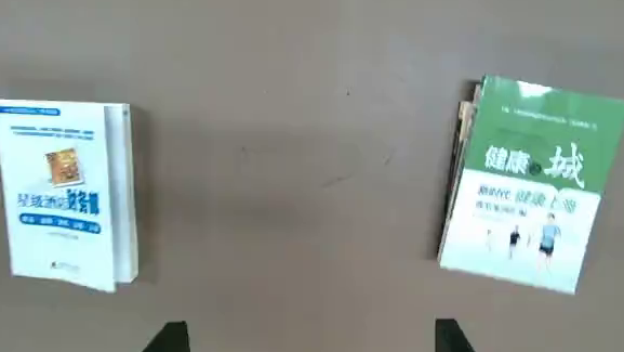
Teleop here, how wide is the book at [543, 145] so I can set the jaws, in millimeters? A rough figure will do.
180 millimetres

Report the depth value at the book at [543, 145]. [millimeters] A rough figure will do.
495 millimetres

